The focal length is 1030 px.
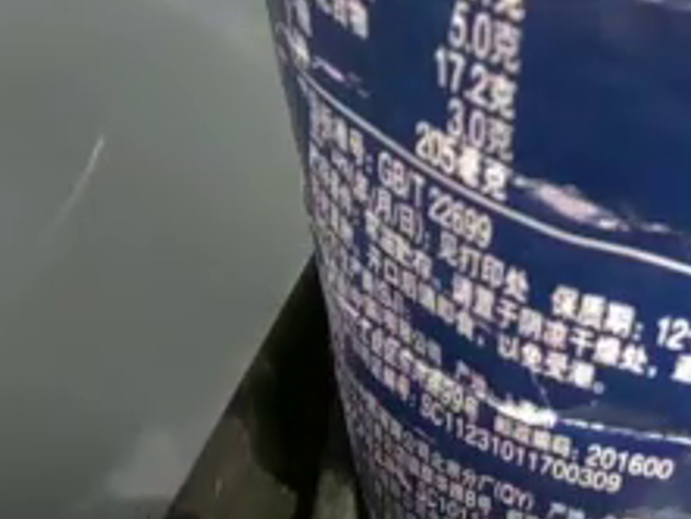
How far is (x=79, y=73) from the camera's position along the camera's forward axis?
25.4cm

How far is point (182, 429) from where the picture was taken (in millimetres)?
196

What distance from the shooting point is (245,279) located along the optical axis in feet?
0.716

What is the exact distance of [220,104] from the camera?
0.249m

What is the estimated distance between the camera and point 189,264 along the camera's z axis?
8.67 inches

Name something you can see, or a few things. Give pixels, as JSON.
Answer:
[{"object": "chip can", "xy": [630, 189]}]

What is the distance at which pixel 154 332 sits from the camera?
0.687 feet

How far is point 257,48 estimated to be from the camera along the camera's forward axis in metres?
0.263
